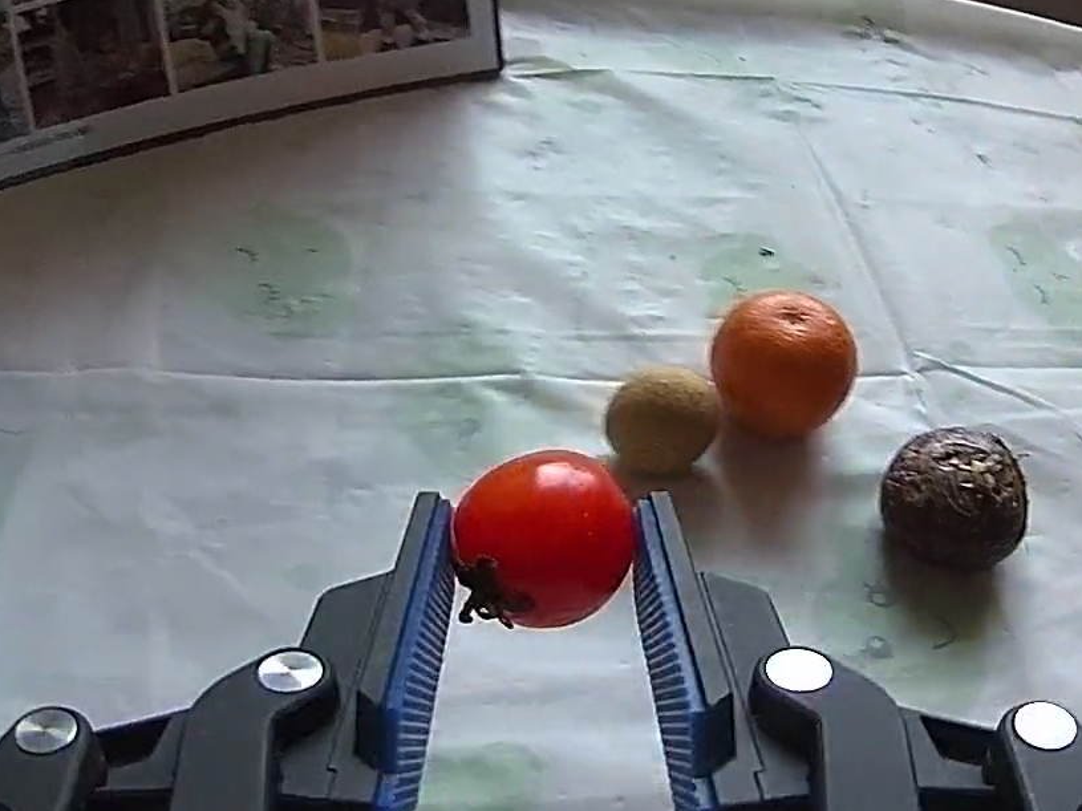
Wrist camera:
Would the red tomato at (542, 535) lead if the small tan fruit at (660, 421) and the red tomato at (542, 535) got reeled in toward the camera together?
Yes
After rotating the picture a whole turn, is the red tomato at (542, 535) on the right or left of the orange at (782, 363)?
Left
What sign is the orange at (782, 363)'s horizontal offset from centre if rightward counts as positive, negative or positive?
Positive
